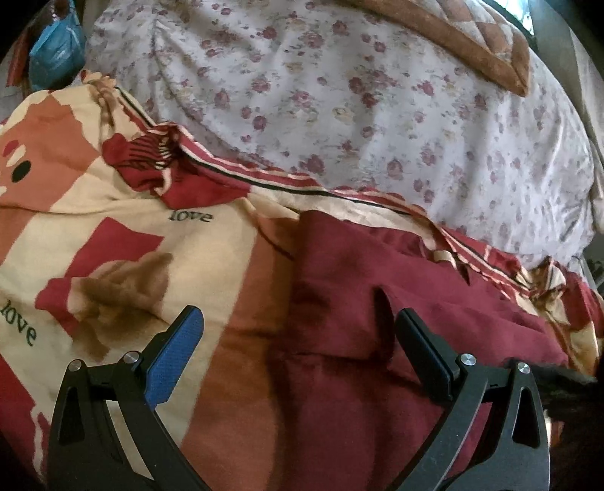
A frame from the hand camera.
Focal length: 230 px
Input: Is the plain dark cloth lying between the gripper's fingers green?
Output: No, it's dark red.
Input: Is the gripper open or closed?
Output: The gripper is open, with a wide gap between its fingers.
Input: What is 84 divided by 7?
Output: 84 divided by 7 is 12.
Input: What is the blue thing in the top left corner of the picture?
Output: It looks like a blue plastic bag.
Input: Which is nearer to the camera, would you say: the surface at (178, 140) or the patterned quilt seen at (113, 245)?
Output: the patterned quilt seen at (113, 245)
